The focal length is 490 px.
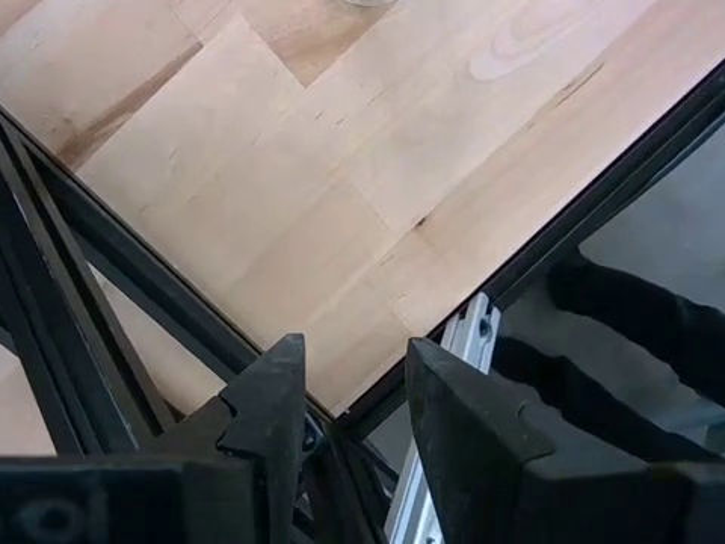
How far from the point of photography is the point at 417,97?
0.806 ft

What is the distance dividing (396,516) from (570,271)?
1114 millimetres

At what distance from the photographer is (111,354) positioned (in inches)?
5.05

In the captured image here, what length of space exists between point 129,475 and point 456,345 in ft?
0.777

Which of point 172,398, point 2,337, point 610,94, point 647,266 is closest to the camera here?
point 2,337

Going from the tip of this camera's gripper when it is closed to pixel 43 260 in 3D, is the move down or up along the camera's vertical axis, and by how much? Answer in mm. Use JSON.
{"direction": "up", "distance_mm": 23}

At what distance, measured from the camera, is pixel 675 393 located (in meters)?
1.390

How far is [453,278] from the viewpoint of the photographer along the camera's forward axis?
27.4cm

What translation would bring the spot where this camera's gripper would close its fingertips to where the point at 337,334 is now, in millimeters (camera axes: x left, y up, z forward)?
(14, -14, 155)

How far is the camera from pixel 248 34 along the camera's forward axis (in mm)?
219

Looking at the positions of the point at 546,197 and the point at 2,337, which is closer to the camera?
the point at 2,337

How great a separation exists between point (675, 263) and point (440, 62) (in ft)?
4.562

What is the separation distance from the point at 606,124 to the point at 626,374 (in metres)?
1.251

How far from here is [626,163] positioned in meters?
0.283

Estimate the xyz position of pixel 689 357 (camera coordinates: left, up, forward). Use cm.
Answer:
(-53.8, -14.2, 85.4)

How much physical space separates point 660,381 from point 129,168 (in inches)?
59.08

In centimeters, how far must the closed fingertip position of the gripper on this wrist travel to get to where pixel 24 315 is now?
9.4

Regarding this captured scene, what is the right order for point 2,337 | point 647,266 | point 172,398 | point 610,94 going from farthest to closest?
1. point 647,266
2. point 610,94
3. point 172,398
4. point 2,337

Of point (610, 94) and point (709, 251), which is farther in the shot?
point (709, 251)

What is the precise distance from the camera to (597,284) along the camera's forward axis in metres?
1.099

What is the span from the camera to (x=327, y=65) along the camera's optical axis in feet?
0.758

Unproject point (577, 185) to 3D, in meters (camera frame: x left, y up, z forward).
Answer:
(-0.117, 0.048, 0.279)

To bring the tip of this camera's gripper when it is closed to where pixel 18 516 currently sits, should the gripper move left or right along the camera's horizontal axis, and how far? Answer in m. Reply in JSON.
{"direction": "left", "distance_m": 0.025}

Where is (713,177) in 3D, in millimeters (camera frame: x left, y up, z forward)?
(-906, 245, 1349)

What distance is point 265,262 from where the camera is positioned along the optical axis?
0.245 meters

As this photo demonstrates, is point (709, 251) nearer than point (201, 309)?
No
